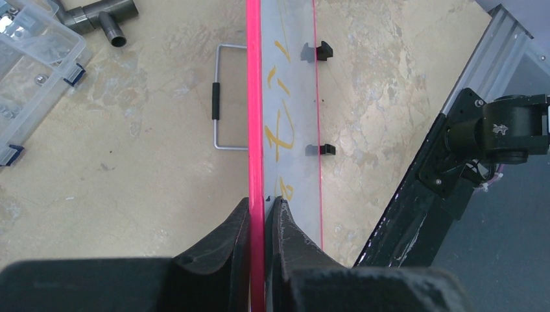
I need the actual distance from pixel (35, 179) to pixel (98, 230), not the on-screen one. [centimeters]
9.6 cm.
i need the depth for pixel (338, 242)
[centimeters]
42.2 cm.
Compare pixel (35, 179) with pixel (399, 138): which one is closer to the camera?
Pixel (35, 179).
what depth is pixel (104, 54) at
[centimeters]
36.3 cm.
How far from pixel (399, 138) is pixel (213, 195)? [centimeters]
31.4 cm.
